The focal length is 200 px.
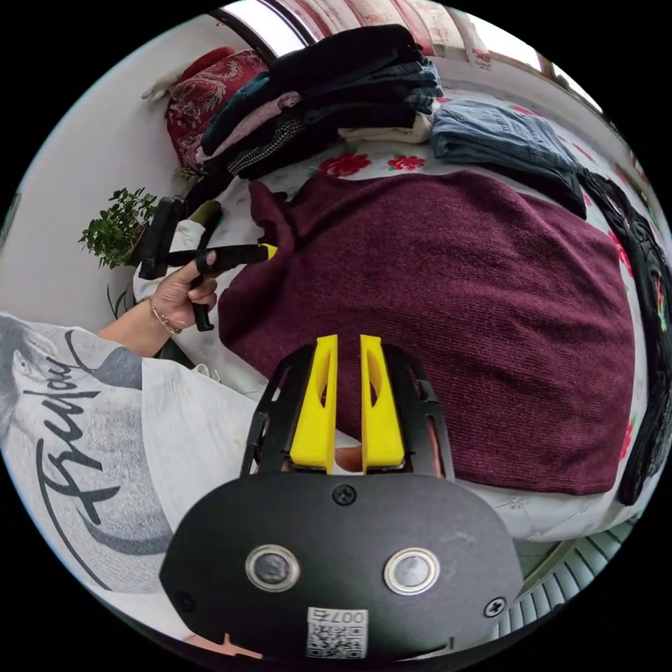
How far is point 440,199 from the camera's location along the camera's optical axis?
256 mm

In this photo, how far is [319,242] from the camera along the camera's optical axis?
0.320 metres

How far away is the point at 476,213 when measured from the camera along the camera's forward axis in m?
0.230

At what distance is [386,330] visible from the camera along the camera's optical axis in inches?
9.42

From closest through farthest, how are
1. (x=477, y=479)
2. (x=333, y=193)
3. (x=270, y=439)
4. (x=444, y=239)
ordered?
1. (x=270, y=439)
2. (x=477, y=479)
3. (x=444, y=239)
4. (x=333, y=193)

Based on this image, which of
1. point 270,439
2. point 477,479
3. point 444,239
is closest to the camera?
point 270,439

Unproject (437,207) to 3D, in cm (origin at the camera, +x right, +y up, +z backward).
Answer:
(16.6, 22.4, -25.5)

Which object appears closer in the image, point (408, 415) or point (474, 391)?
point (408, 415)

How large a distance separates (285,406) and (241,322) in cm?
29.0

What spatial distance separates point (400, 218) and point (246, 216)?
44.9 cm

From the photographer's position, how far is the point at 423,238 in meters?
0.251

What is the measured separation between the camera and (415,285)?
240 mm

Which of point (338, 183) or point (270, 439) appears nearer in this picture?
point (270, 439)

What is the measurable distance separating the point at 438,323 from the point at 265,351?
245 millimetres

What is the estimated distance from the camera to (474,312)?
203 mm

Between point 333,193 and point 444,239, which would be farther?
point 333,193

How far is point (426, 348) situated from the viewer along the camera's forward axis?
0.711 ft

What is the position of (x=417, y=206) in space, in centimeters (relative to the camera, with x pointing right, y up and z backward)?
(13.5, 23.0, -26.8)

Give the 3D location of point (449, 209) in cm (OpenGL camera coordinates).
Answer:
(18.4, 21.8, -24.7)

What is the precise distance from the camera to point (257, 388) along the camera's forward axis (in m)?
0.300

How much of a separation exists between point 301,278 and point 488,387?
1.007 feet

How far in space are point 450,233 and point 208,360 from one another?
501 mm

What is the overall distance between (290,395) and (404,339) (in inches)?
7.18
